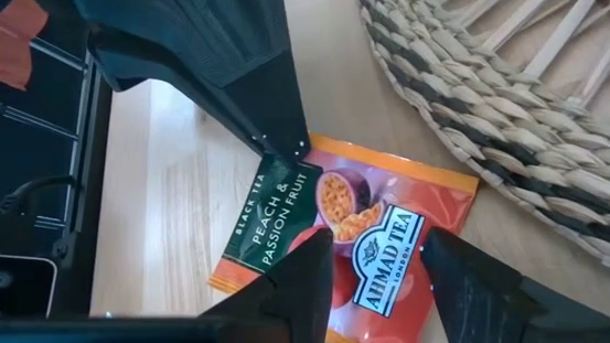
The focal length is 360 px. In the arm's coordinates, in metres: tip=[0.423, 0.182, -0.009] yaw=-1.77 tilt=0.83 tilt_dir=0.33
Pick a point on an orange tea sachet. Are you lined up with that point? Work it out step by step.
Orange tea sachet: pixel (352, 258)
Spot straight below the gripper: (394, 255)
Offset right in the image ≈ -0.014 m
Offset up in the image ≈ 0.000 m
Image right, in the arm's axes = (cos(yaw), sin(yaw)) = (cos(-1.77), sin(-1.77)) = (-0.198, -0.980)
Image up, in the arm's axes = (-sin(yaw), cos(yaw)) = (0.980, -0.198)
Move = offset right · image right + offset up · image up = -0.014 · (-0.198, -0.980) + 0.000 · (0.980, -0.198) = (0.003, 0.014) m
Target = tip + move = (0.423, 0.182) + (0.003, 0.014) = (0.426, 0.196) m
Distance to move = √(0.003² + 0.014²) = 0.014 m
Lined up (within 0.02 m)? 0.014 < 0.02, so yes
